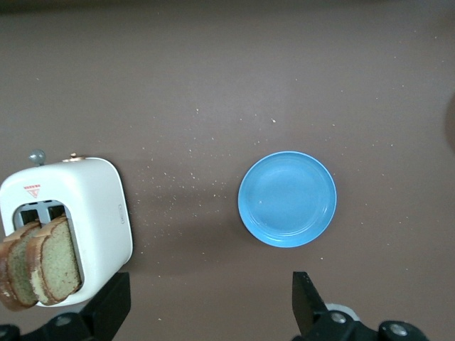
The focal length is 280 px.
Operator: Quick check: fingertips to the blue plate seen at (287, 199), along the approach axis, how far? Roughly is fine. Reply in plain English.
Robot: Roughly 0.40 meters.
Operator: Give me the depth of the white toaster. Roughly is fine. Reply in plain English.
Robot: Somewhere near 0.43 meters.
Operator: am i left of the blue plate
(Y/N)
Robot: Y
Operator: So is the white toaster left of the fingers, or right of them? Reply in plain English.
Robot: Going by the photo, left.
